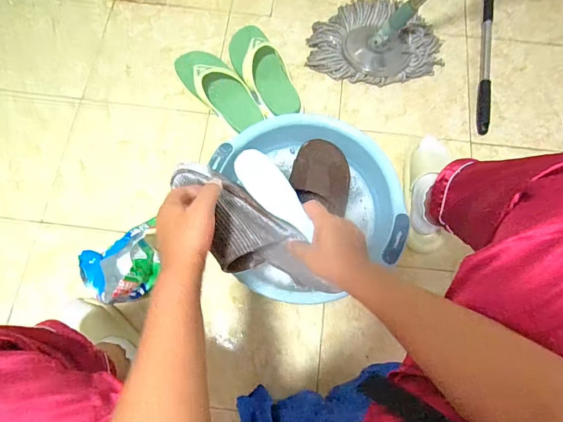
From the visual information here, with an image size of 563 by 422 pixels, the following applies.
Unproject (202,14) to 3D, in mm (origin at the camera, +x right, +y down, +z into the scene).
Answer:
(-207, -517, 963)

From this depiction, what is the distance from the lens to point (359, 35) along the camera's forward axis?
92.3cm

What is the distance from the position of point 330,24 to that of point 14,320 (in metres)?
0.981

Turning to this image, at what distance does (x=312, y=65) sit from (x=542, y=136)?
58.5 cm

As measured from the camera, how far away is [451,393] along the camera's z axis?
0.326 m

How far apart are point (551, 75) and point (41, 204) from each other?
127.2 centimetres

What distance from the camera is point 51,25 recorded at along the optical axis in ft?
3.088

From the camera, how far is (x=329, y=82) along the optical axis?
913mm

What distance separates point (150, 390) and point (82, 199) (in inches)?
25.93

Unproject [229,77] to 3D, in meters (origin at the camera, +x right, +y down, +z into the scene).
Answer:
(-0.117, -0.304, 0.833)

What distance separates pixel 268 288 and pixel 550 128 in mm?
804

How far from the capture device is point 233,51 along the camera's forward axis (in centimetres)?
90.6

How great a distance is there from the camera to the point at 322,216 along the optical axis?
45.9cm

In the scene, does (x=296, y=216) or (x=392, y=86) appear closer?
(x=296, y=216)

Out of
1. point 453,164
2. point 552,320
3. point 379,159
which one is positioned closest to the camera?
point 552,320

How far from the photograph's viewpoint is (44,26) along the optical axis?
0.938 meters

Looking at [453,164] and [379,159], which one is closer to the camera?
[453,164]

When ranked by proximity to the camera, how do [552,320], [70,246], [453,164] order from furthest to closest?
[70,246] → [453,164] → [552,320]

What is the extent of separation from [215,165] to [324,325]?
38.7 cm

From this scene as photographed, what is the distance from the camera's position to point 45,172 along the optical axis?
841 millimetres

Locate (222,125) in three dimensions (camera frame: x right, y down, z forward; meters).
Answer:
(-0.142, -0.204, 0.878)

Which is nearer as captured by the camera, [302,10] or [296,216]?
[296,216]

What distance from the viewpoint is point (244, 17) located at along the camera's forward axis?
3.150 feet
